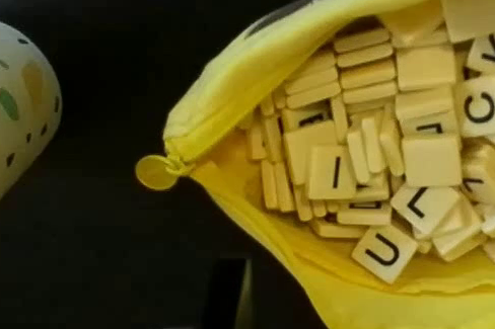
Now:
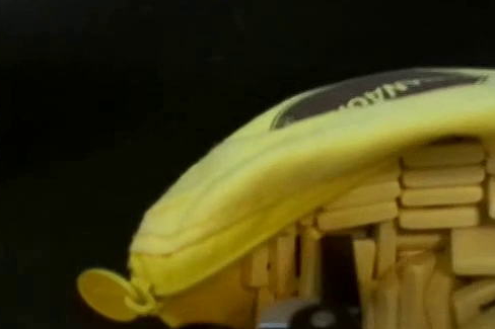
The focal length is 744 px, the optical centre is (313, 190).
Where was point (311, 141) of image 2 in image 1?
[262, 41]
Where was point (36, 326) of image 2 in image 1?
[117, 230]
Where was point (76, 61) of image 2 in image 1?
[106, 29]
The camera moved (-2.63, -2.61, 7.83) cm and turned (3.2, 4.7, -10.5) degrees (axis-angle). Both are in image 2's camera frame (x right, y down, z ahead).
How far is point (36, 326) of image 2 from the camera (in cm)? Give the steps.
Same point in image 1: (117, 230)
Lens distortion: small
Without the rotation = (117, 230) rotated by (-3.2, -4.7, 10.5) degrees = (42, 230)
Parallax in y = 230 - 326 = -96 px
Pixels from centre = 230 - 190 = 40 px
Depth = (focal length * move down - pixels from centre * move ahead) / parallax = (744 * (-2.61) - 40 * 7.83) / (-96) = (-1941.84 - 313.2) / (-96) = -2255.04 / (-96) = 23.5 cm
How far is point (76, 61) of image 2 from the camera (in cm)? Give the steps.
Same point in image 1: (106, 29)
Lens distortion: small
Without the rotation = (106, 29) rotated by (-3.2, -4.7, 10.5) degrees = (72, 27)
Parallax in y = 27 - 61 = -34 px
Pixels from centre = 27 - 190 = -163 px
Depth = (focal length * move down - pixels from centre * move ahead) / parallax = (744 * (-2.61) - (-163) * 7.83) / (-34) = (-1941.84 - (-1276.29)) / (-34) = -665.55 / (-34) = 19.6 cm
